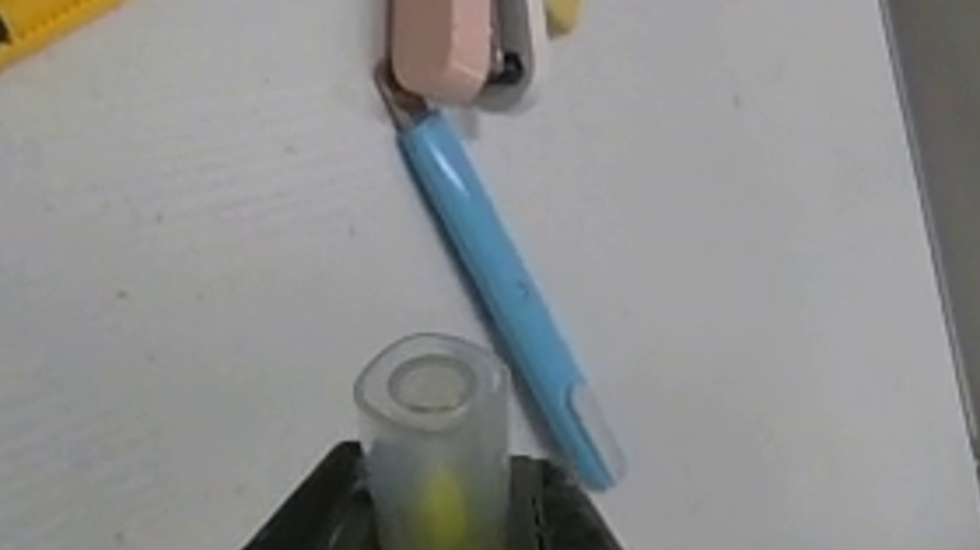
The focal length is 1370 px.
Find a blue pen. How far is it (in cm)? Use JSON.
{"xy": [435, 152], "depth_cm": 36.8}
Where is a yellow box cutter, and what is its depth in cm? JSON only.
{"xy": [29, 1], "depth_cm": 27.4}
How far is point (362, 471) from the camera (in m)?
0.13
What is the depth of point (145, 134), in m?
0.30
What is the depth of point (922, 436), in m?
0.65
